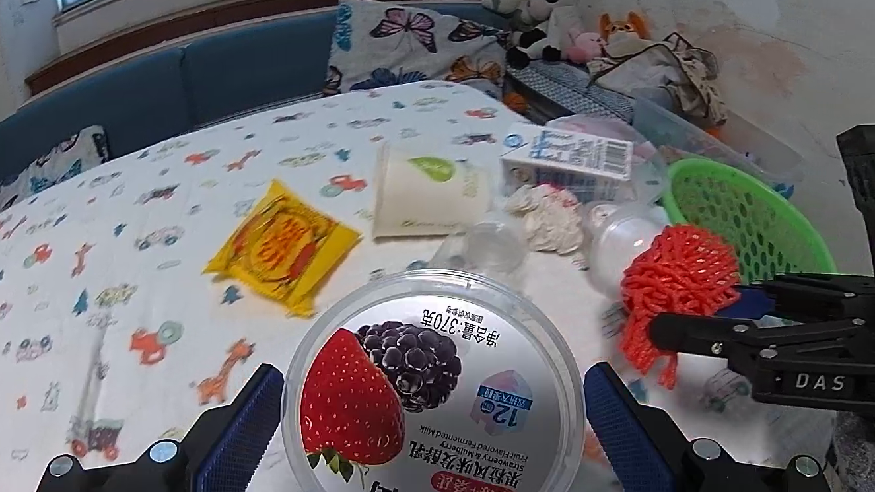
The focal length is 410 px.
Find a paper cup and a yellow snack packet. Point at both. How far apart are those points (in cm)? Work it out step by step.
Paper cup: pixel (426, 193), depth ≈ 28.1 cm
Yellow snack packet: pixel (284, 247), depth ≈ 26.5 cm
Difference in the image plane ≈ 10.4 cm
Depth difference = 28.1 − 26.5 = 1.6 cm
Total distance = √(difference in the image plane² + depth difference²) = √(10.4² + 1.6²) = 10.5 cm
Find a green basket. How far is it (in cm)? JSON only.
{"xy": [771, 238], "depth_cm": 42.1}
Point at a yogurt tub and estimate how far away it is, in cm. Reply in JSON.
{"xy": [438, 453], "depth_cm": 10.0}
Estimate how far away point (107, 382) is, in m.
0.203
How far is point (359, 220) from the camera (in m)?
0.339
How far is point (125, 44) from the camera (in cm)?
102.1
